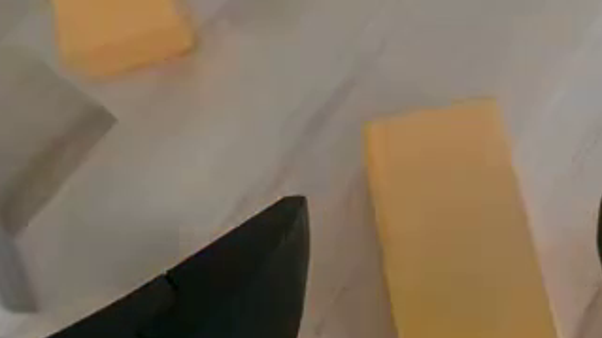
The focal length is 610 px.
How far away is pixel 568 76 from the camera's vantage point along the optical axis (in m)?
0.148

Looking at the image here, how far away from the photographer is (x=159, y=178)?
0.514 feet

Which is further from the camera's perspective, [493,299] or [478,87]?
[478,87]

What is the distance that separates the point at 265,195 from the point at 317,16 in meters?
0.051

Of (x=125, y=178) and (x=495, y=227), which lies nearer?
(x=495, y=227)

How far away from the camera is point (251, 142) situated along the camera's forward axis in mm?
156

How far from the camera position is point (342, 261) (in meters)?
0.144

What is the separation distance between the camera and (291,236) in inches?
3.69

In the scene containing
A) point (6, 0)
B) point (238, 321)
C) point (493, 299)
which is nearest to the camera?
point (238, 321)

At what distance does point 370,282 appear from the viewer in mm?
141

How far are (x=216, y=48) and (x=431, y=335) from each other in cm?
9.5

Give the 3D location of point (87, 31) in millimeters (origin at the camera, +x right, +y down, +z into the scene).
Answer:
(-51, -34, 156)

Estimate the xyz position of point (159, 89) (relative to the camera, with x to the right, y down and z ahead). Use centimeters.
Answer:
(-3.6, -2.1, 16.4)

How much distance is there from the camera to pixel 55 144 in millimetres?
163

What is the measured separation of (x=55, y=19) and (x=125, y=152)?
0.119ft

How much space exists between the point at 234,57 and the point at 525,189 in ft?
0.268

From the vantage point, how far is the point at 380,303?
0.140 metres

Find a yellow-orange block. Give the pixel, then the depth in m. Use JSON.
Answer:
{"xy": [461, 282], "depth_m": 0.111}
